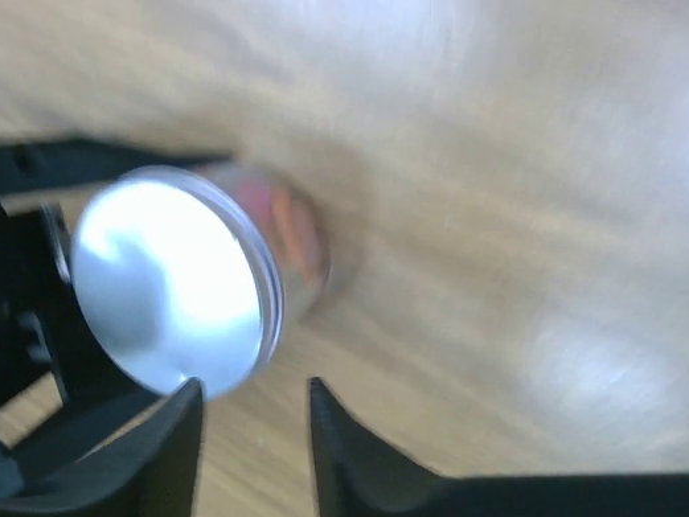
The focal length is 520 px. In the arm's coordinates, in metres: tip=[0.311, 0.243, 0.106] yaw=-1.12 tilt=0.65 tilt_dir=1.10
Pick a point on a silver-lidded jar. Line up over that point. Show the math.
Silver-lidded jar: at (196, 265)
Going straight down, the gripper lands at: (349, 294)
Error right in the picture ≈ -0.033 m
Error up in the picture ≈ 0.027 m
Picture right, in the arm's axes = (cos(yaw), sin(yaw)) = (cos(-1.12), sin(-1.12)) = (0.436, -0.900)
Picture up, in the arm's axes = (-sin(yaw), cos(yaw)) = (0.900, 0.436)
Move = error right × picture right + error up × picture up = -0.033 × (0.436, -0.900) + 0.027 × (0.900, 0.436) = (0.010, 0.041) m
New position = tip + move = (0.311, 0.243) + (0.010, 0.041) = (0.321, 0.284) m
Length of the move = √(0.010² + 0.041²) = 0.042 m
Lined up to begin with (within 0.02 m)? 0.042 ≥ 0.02, so no
